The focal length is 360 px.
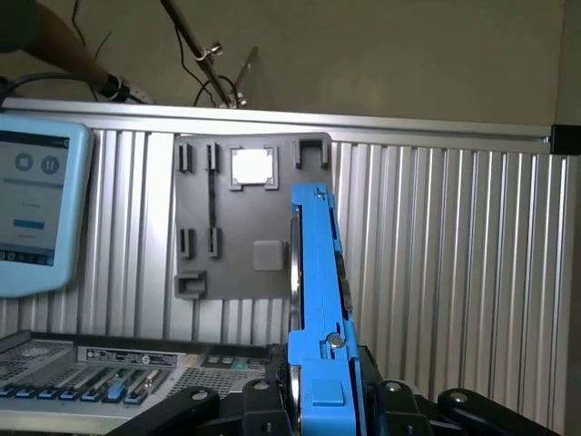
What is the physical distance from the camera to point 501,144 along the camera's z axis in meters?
0.474

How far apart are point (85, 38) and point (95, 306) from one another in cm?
132.1

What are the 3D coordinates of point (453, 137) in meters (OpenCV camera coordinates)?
(0.220, -0.114, 0.478)

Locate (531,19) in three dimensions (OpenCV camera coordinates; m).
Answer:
(0.912, -0.766, 1.335)

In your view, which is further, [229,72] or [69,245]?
[229,72]

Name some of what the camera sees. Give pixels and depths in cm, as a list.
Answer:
- fixture tray [245,227]: 47.0 cm
- disk [319,272]: 15.5 cm
- tablet [35,208]: 44.7 cm

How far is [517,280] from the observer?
0.473 meters

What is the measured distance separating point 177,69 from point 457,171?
1204mm

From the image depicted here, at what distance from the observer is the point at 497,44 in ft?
4.377

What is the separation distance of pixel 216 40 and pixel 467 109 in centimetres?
98.5

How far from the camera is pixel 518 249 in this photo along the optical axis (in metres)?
0.473

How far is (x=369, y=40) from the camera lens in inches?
52.96

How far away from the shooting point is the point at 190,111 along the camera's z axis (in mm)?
480

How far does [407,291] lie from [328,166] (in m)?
0.196

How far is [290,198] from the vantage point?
1.535 feet

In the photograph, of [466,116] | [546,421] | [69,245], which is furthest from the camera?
[466,116]

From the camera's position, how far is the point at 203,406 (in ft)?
0.328

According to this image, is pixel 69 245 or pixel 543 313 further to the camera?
pixel 543 313
